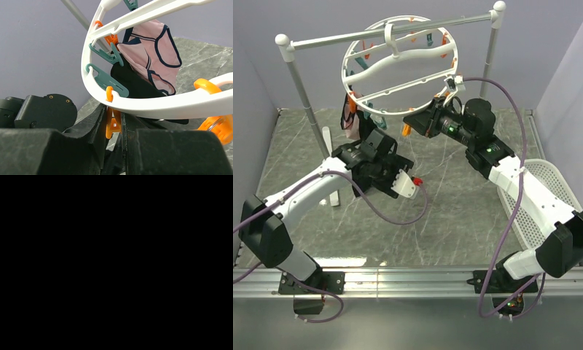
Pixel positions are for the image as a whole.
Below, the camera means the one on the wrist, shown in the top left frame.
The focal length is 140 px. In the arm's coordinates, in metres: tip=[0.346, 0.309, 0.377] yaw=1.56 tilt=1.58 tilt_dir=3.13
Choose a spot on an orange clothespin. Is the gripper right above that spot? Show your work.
Orange clothespin: pixel (114, 123)
Where the gripper would land: (114, 104)
Error right in the image: about -0.002 m
Error up in the image: about -0.020 m
Image right, in the arm's axes = (cos(yaw), sin(yaw)) = (cos(1.56), sin(1.56)) = (0.011, 1.000)
Image up, in the arm's axes = (-sin(yaw), cos(yaw)) = (-1.000, 0.011)
Move = error right * image right + error up * image up = -0.002 * (0.011, 1.000) + (-0.020) * (-1.000, 0.011) = (0.020, -0.002) m
New position = tip + move = (0.346, 0.309) + (0.020, -0.002) = (0.366, 0.307) m
Distance to move = sqrt(0.020^2 + (-0.002)^2) = 0.02010 m
Lined up (within 0.02 m)? 0.02010 >= 0.02, so no
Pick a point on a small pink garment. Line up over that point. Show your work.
Small pink garment: pixel (152, 51)
Where the gripper would land: (114, 104)
Error right in the image: about 0.042 m
Error up in the image: about 0.113 m
Image right, in the arm's axes = (cos(yaw), sin(yaw)) = (cos(1.56), sin(1.56)) = (0.011, 1.000)
Image up, in the arm's axes = (-sin(yaw), cos(yaw)) = (-1.000, 0.011)
Move = error right * image right + error up * image up = 0.042 * (0.011, 1.000) + 0.113 * (-1.000, 0.011) = (-0.113, 0.043) m
New position = tip + move = (0.346, 0.309) + (-0.113, 0.043) = (0.233, 0.352) m
Distance to move = sqrt((-0.113)^2 + 0.043^2) = 0.121 m
Lined up to begin with (within 0.02 m)? 0.121 >= 0.02, so no
